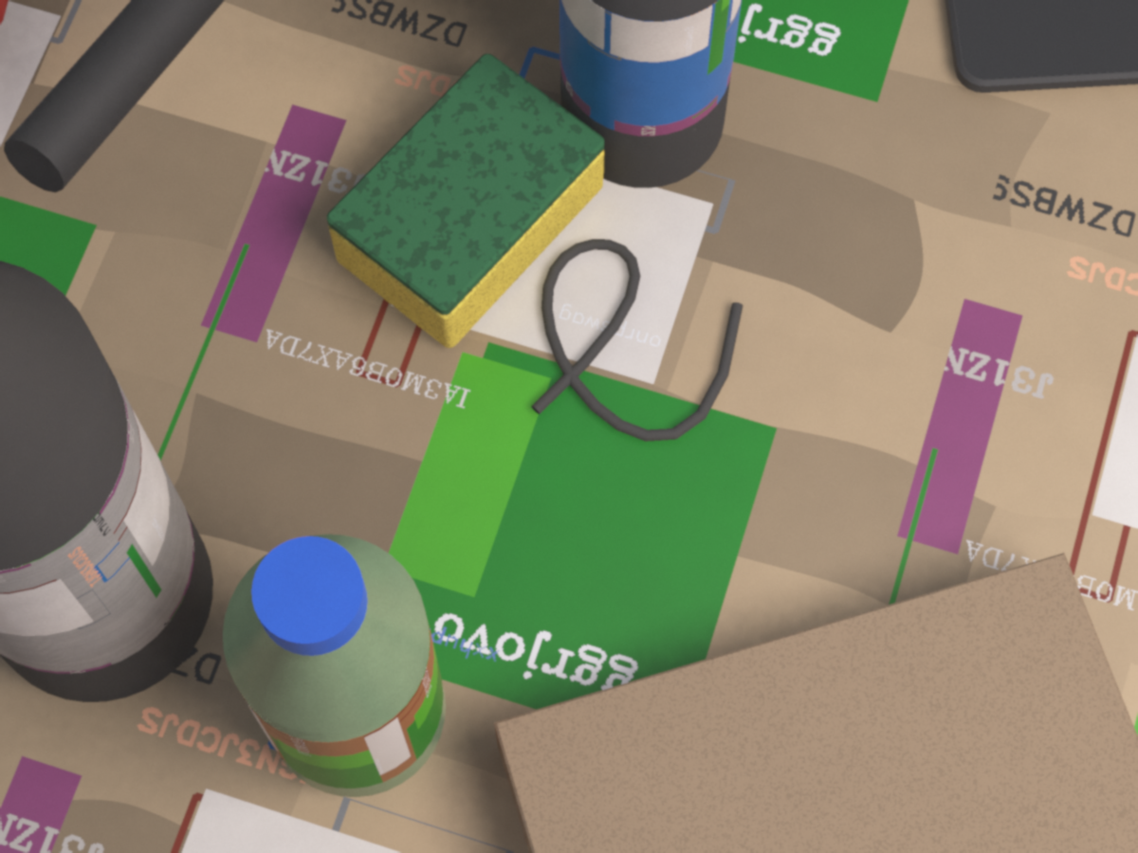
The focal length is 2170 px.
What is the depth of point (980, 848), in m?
0.67
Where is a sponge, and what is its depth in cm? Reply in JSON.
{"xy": [468, 199], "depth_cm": 74.2}
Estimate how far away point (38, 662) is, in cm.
66.8
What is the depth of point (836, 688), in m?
0.68
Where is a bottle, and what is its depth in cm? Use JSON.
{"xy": [337, 663], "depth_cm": 59.8}
